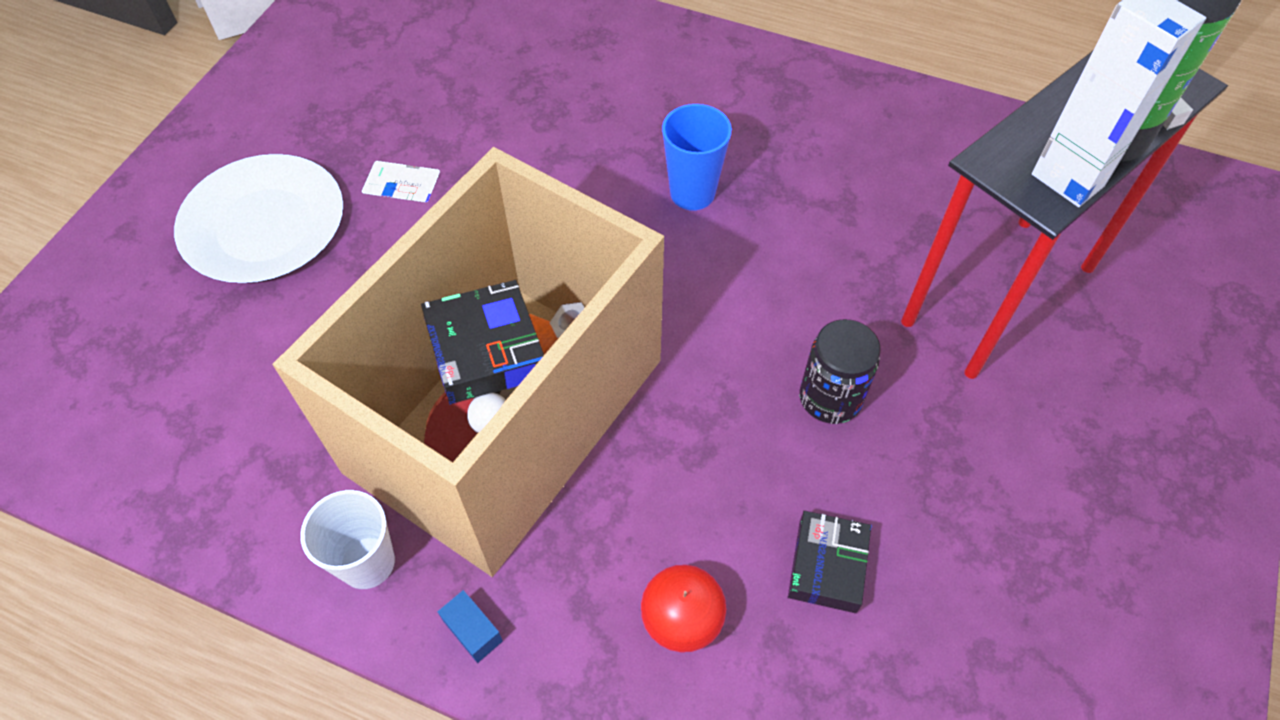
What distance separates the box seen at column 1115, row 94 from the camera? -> 741 mm
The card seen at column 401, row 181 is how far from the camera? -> 1211 mm
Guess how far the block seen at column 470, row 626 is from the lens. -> 887 mm
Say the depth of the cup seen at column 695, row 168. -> 1109 mm
